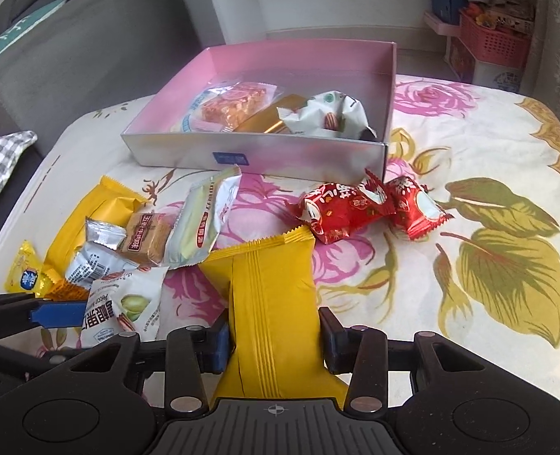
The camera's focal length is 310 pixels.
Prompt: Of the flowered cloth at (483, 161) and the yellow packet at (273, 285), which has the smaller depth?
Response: the yellow packet

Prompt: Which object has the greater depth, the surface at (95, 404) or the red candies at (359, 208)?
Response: the red candies at (359, 208)

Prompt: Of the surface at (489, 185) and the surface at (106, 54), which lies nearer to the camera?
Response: the surface at (489, 185)

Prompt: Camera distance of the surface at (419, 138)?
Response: about 25.5 centimeters

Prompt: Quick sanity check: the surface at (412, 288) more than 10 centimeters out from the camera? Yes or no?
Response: yes

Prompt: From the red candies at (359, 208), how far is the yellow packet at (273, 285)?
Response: about 8.6 centimeters

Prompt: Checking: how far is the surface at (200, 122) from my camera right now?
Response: about 27.7 centimeters

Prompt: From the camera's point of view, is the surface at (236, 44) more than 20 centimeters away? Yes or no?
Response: yes

